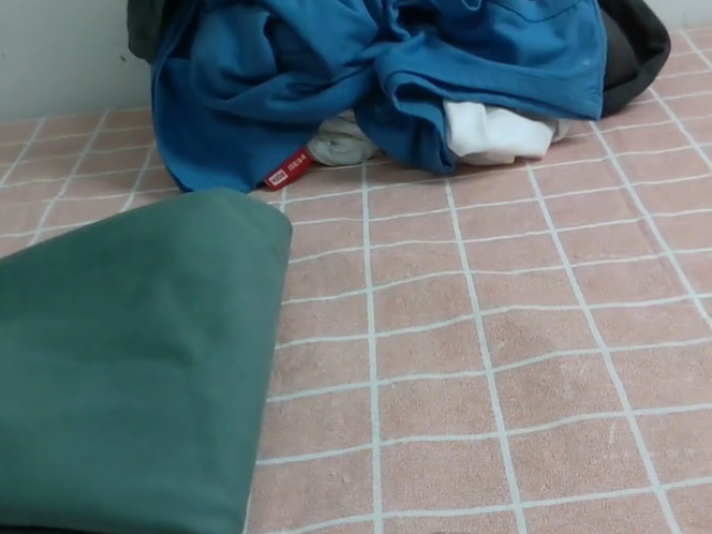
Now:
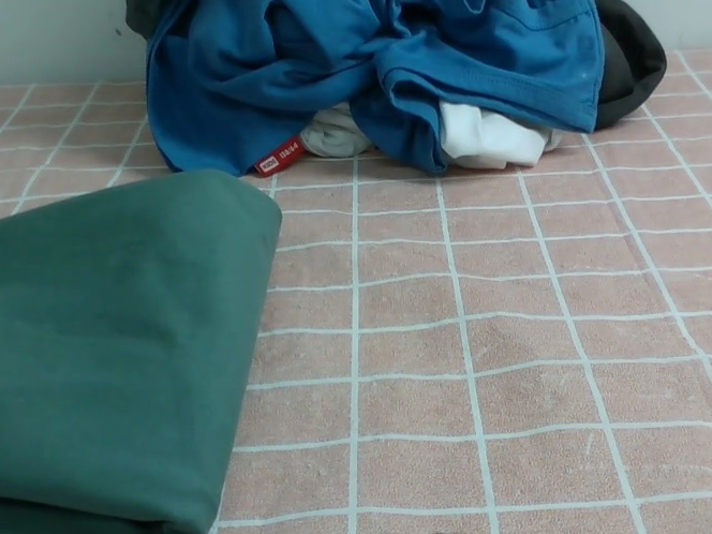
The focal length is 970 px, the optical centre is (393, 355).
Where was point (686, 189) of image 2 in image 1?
[698, 168]
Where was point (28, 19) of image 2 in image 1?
[34, 53]
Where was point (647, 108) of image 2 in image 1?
[654, 90]
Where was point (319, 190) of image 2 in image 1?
[328, 199]
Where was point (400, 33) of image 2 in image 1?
[399, 36]
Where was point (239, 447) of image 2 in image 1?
[262, 460]
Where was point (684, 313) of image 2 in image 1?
[702, 294]
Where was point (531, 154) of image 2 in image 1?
[539, 146]
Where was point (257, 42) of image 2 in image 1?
[258, 57]
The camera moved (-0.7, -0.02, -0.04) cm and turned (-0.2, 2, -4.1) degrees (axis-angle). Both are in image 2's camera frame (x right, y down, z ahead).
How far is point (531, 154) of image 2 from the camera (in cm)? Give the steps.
Same point in image 1: (539, 146)
Lens distortion: small
Without the rotation = (539, 146) rotated by (0.2, -2, 4.1) degrees = (519, 153)
Disparity in x = 519 − 531 = -12 px
Pixels from centre = 519 − 393 = 126 px
Depth = (focal length × move right − pixels from centre × move ahead) / disparity = (970 × (-0.7) − 126 × (-0.04)) / (-12) = (-679 − (-5.04)) / (-12) = -673.96 / (-12) = 56.2 cm
